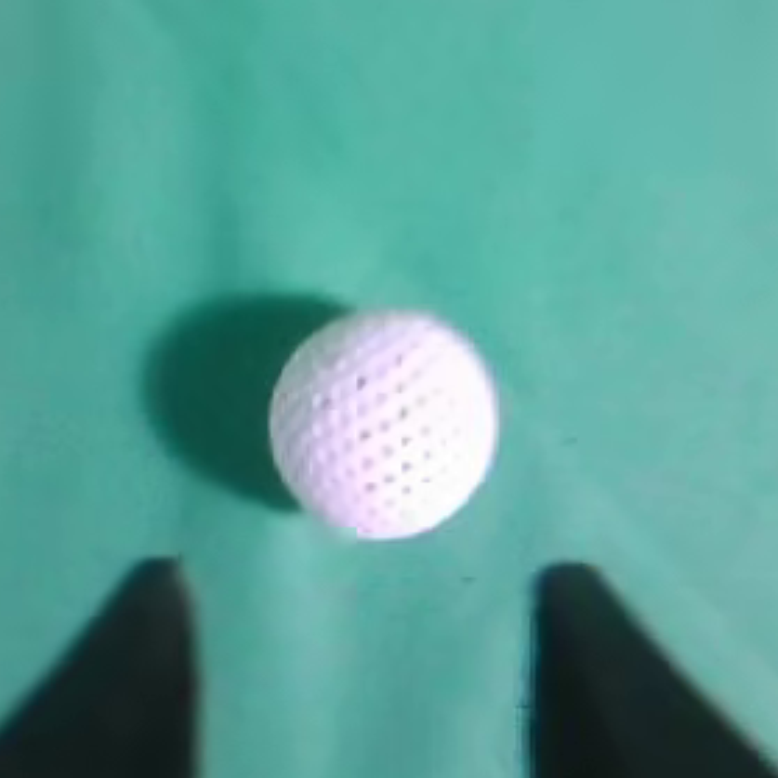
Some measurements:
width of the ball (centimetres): 4.3
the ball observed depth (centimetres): 24.5
